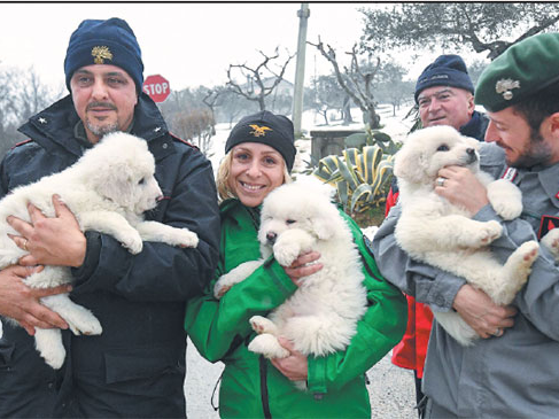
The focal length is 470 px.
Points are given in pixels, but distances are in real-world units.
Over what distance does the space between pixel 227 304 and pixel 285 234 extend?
1.49 feet

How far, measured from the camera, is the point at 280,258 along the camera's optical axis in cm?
232

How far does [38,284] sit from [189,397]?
2883mm

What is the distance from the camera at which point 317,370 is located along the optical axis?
224 cm

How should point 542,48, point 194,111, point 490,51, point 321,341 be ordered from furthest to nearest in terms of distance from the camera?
point 194,111 → point 490,51 → point 321,341 → point 542,48

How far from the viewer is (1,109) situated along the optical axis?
99.3 ft

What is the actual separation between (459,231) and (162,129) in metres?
1.61

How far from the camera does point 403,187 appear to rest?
2.55 meters

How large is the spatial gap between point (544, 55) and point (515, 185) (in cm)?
57

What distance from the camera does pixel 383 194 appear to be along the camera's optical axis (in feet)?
31.1

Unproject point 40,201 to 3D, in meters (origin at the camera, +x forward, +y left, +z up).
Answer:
(2.32, 1.16, 0.04)

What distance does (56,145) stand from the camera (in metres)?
2.55

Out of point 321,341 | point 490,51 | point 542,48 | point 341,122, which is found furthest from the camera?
point 341,122

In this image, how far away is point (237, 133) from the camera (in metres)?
2.74

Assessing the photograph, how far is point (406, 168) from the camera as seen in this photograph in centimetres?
247

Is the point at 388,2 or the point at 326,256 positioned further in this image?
the point at 388,2

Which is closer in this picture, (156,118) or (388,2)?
(156,118)

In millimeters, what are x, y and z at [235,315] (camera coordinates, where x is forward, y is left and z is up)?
(2267, 208, -504)

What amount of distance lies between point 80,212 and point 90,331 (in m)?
0.57

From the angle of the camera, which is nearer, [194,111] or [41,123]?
[41,123]

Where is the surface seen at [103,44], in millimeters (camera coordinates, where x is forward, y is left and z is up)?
(2572, 945, 890)

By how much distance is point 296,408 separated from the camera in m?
2.29

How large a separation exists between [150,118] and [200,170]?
0.44 meters
